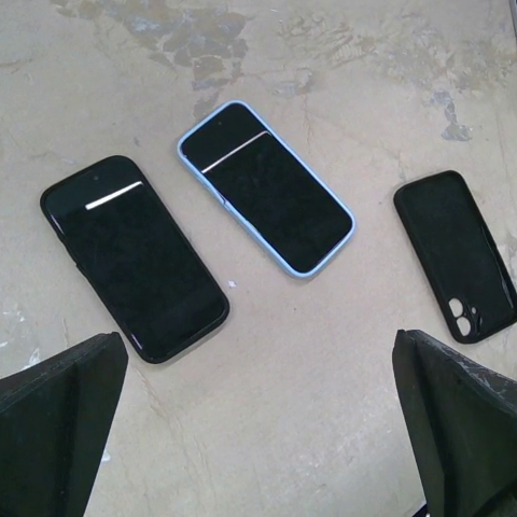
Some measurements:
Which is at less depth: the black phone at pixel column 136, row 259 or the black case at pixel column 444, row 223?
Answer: the black phone
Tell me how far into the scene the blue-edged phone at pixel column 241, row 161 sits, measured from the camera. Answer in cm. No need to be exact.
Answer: 38 centimeters
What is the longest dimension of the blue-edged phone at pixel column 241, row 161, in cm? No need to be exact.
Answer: 15 centimeters
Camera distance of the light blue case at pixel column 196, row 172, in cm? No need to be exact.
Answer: 36 centimeters
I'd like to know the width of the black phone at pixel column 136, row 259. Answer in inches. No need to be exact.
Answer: 3 inches
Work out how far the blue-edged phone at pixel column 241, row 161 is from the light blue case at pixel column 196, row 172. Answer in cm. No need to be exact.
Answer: 4 centimeters
